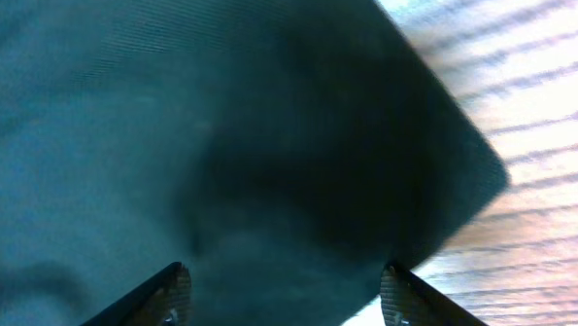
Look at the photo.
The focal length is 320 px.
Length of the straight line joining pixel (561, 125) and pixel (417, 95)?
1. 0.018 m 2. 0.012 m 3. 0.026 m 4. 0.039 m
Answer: 4. 0.039 m
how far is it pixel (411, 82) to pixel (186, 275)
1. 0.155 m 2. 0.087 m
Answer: 2. 0.087 m
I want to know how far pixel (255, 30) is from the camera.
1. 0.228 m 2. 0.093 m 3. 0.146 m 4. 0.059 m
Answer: 2. 0.093 m
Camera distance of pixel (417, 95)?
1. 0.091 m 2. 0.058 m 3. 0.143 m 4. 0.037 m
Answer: 1. 0.091 m
